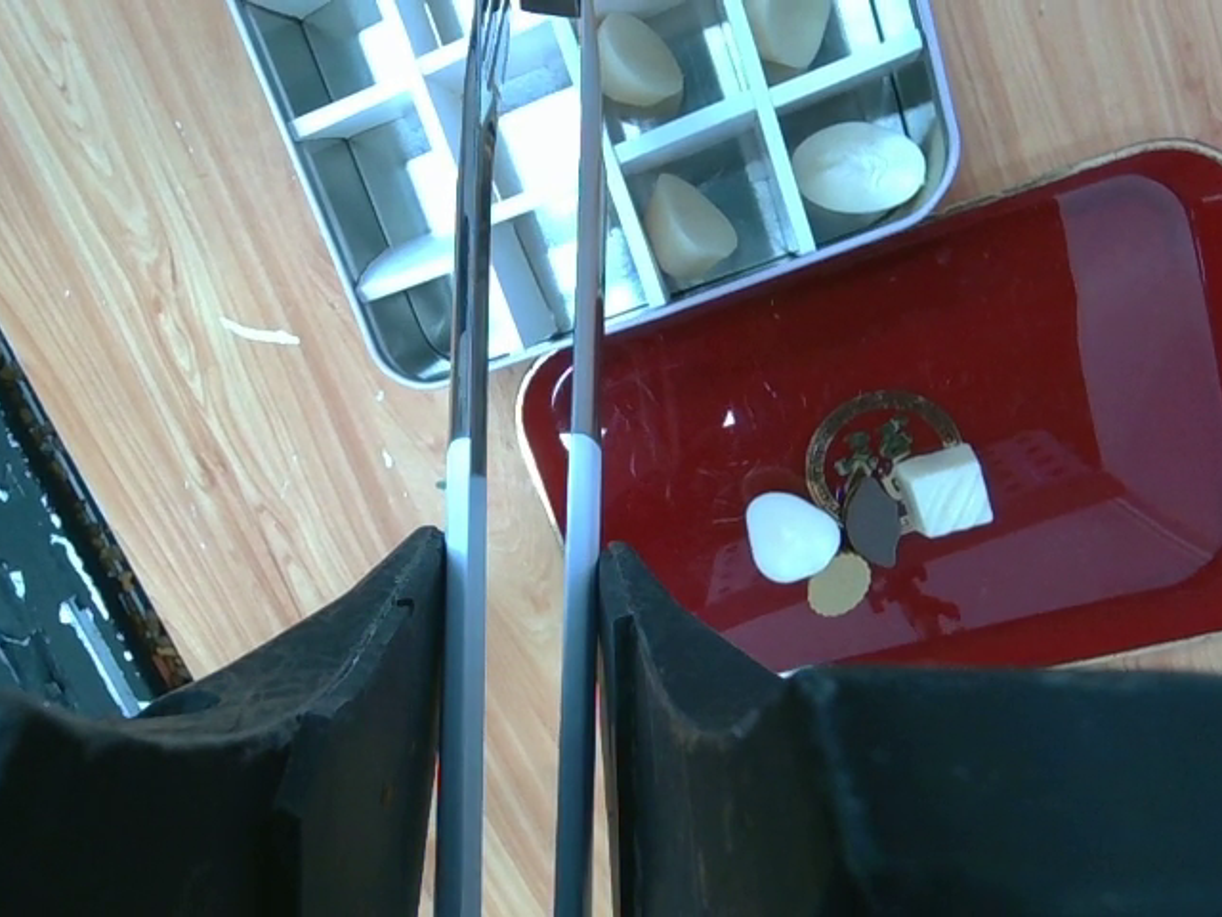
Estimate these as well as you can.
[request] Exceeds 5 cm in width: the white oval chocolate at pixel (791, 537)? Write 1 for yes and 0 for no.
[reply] 0
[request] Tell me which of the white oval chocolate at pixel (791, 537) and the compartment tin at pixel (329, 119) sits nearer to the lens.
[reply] compartment tin
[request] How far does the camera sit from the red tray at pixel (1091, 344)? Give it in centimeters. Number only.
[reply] 27.6
